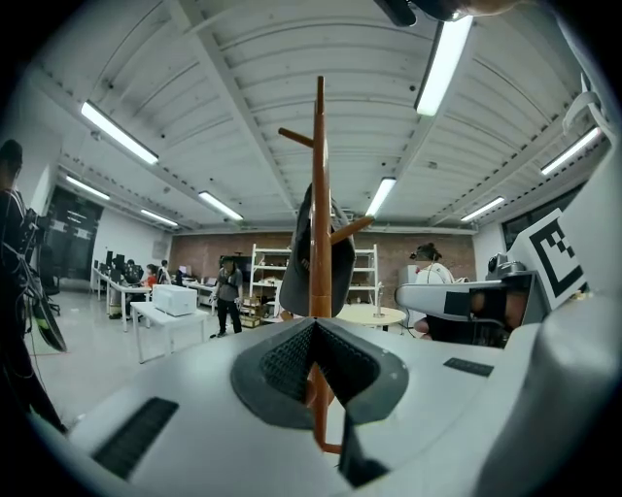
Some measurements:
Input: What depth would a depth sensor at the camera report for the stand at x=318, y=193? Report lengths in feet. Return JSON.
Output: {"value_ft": 0.7}
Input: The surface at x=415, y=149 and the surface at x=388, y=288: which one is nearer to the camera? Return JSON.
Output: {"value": "surface at x=415, y=149"}
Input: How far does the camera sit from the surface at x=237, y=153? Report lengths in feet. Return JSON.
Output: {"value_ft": 5.6}
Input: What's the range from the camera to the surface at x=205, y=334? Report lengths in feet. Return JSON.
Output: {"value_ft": 4.4}
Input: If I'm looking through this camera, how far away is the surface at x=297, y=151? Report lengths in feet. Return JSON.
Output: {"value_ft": 5.8}
